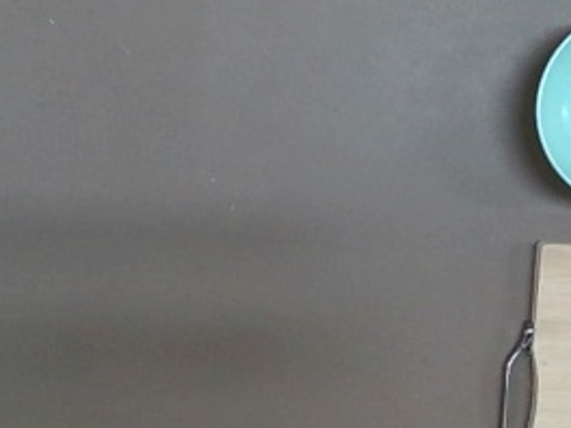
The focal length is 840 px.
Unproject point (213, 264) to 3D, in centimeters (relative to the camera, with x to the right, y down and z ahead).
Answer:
(-5.2, 3.7, 62.5)

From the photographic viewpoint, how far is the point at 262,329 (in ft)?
2.056

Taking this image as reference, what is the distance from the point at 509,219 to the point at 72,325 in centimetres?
33.4

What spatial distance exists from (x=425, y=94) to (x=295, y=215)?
129mm

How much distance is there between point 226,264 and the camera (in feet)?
2.047

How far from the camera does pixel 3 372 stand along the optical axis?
0.647m

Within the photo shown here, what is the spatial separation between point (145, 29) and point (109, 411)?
287mm

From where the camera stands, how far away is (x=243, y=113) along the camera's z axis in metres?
0.611

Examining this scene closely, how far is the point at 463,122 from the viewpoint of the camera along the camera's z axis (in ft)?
1.962

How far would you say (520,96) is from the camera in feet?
1.944

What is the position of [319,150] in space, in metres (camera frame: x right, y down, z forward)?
(0.025, -0.046, 0.609)

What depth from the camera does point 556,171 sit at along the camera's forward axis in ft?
1.954

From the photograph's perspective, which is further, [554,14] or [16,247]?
[16,247]

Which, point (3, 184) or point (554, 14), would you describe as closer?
point (554, 14)

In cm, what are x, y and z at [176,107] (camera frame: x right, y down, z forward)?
(-7.8, -7.8, 61.4)

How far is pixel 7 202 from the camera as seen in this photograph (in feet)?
2.075

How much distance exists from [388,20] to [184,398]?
318mm

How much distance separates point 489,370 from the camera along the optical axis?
61.5 centimetres

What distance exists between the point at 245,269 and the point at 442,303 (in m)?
0.147

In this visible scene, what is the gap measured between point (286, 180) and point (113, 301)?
158mm
